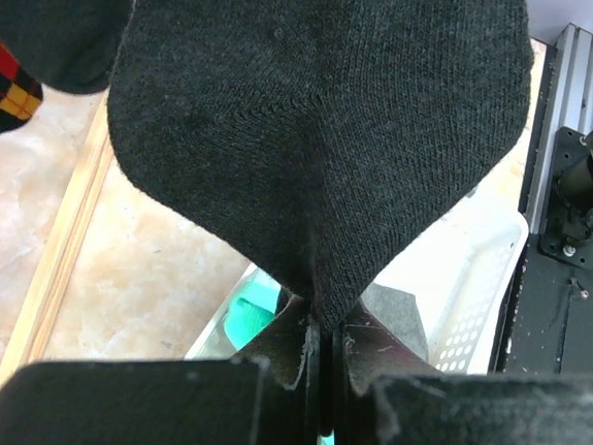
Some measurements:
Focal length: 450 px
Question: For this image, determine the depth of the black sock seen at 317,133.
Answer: ~9.4 centimeters.

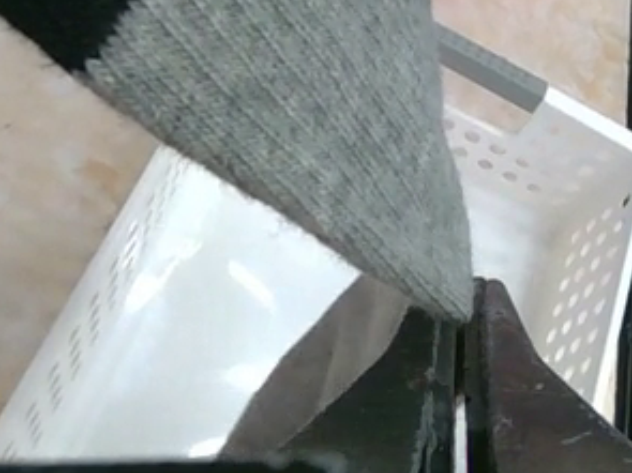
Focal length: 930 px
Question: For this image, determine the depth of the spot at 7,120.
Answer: ~45.4 centimeters.

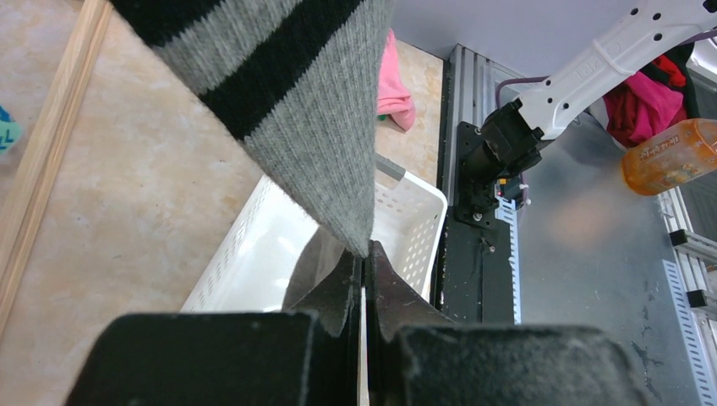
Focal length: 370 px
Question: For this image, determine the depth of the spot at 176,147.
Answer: ~44.2 centimeters.

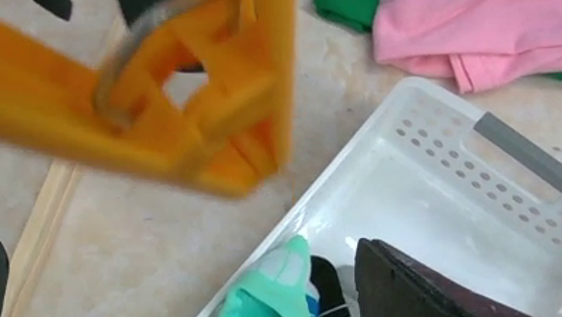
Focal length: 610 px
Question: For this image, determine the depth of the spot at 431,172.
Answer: ~55.3 centimeters.

